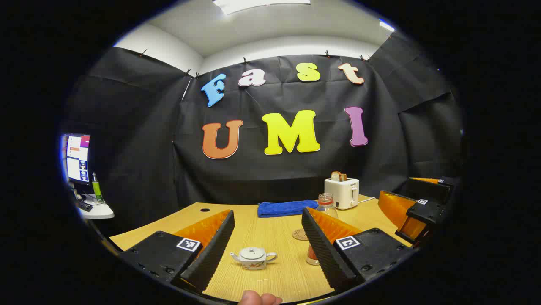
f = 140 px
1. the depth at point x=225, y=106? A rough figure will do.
91 cm
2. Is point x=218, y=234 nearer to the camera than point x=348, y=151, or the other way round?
point x=218, y=234
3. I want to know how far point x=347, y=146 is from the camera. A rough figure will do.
75 cm
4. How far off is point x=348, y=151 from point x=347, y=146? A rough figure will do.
4 cm
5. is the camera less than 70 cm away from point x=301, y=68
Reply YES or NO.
NO
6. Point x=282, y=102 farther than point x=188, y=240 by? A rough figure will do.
79 cm
